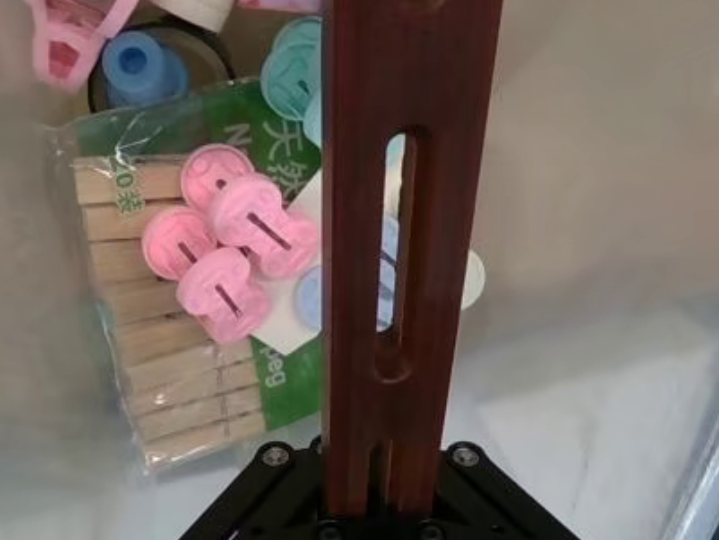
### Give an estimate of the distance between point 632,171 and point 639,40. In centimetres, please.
around 6.8 cm

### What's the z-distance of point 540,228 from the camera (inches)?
around 14.9 in

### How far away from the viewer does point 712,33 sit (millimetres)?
around 352 mm

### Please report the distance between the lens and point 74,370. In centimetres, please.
around 32.3 cm

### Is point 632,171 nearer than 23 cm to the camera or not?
no

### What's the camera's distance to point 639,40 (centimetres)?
around 34.1 cm

